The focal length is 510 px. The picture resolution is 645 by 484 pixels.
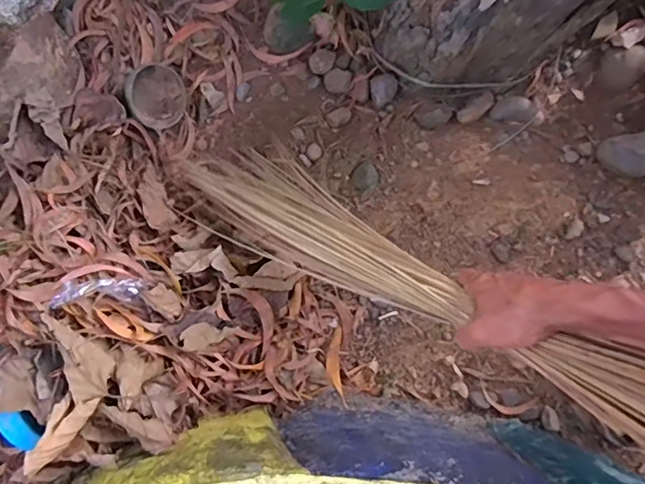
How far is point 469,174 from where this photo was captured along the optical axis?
3.464 feet

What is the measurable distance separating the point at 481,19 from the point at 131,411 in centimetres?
82.0

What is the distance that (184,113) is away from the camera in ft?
3.22

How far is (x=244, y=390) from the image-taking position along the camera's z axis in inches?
32.74

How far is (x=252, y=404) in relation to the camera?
82.9cm

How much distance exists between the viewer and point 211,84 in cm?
99.4

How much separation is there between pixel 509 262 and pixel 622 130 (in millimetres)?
365

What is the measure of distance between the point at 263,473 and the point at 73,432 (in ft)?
0.93

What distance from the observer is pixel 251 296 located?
84.9cm

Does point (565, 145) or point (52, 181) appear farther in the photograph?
point (565, 145)

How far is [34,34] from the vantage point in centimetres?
77.4

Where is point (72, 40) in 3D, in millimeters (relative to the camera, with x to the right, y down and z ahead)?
(-475, -385, 927)

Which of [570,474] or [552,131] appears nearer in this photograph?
[570,474]

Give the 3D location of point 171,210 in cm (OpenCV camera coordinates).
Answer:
(-27.4, -5.8, 90.5)

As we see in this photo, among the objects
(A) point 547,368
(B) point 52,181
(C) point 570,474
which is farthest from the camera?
(B) point 52,181

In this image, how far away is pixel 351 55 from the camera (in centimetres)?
103.4

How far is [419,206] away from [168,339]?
21.22 inches

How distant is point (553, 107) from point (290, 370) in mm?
731

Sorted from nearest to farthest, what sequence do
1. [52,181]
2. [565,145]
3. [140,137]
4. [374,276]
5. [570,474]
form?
[374,276], [570,474], [52,181], [140,137], [565,145]

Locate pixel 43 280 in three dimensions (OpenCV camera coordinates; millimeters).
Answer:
(-449, 62, 771)

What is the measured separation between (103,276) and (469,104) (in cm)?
77.2

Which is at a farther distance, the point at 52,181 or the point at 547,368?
the point at 52,181

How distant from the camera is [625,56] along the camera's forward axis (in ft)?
3.50
